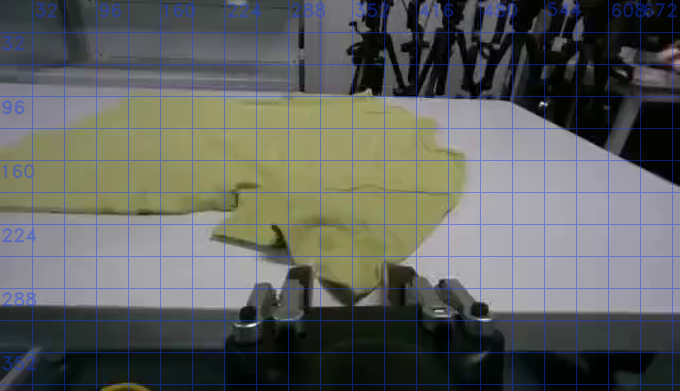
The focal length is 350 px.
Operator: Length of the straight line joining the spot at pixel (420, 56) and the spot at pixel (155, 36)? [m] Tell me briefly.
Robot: ~0.93 m
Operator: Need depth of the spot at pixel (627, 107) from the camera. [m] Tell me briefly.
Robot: 1.26 m or so.
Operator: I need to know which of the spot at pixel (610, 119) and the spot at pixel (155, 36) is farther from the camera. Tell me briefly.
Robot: Probably the spot at pixel (610, 119).
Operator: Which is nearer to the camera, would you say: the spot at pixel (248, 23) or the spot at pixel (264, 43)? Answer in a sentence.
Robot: The spot at pixel (264, 43) is nearer.
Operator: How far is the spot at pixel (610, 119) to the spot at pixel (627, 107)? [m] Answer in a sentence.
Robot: That's roughly 0.13 m.
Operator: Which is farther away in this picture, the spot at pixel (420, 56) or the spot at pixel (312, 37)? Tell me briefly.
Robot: Probably the spot at pixel (312, 37).
